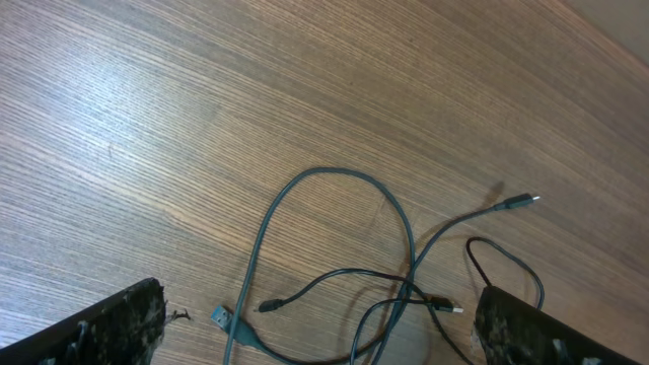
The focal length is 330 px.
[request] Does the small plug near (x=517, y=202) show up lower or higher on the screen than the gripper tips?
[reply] higher
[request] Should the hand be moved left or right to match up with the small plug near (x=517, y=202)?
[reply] right
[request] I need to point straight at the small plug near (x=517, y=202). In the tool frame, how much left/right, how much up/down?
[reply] right by 0.198m, then down by 0.093m
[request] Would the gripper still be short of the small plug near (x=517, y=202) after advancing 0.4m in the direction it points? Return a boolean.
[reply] false
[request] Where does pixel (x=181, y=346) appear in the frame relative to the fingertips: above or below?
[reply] below
